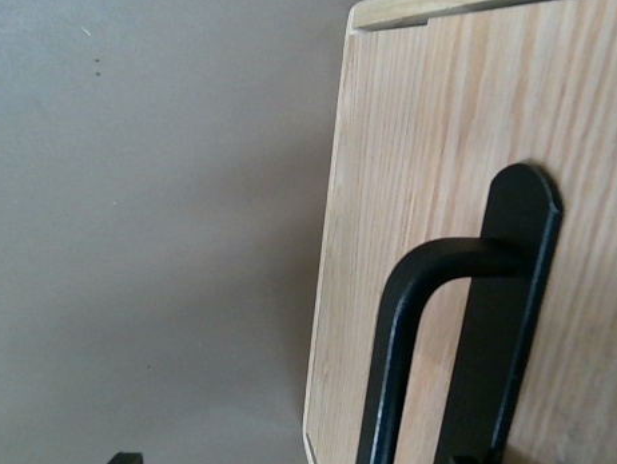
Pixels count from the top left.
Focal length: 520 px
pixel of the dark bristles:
no dark bristles in view
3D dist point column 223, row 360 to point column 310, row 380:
7 cm
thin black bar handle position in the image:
column 386, row 384
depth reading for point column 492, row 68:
15 cm
